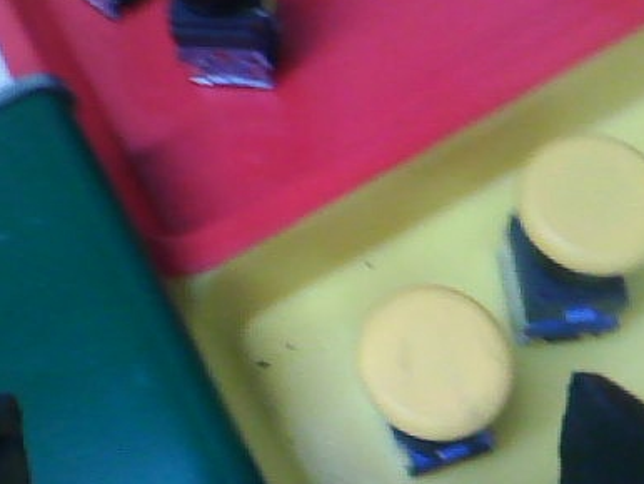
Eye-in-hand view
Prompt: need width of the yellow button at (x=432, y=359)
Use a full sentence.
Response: The real width of the yellow button at (x=432, y=359) is roughly 3.6 cm.

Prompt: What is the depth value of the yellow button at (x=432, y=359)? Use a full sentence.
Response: The z-distance from the camera to the yellow button at (x=432, y=359) is 20.3 cm.

